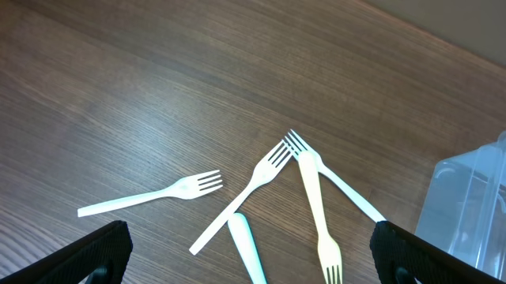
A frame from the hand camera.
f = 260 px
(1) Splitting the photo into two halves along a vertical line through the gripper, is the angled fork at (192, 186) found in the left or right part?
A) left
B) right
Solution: A
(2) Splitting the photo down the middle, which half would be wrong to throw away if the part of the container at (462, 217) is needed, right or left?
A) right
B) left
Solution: A
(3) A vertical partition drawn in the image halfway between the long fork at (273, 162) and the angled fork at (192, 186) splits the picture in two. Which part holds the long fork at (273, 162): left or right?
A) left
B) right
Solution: B
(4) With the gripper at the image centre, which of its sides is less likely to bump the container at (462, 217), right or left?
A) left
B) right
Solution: A
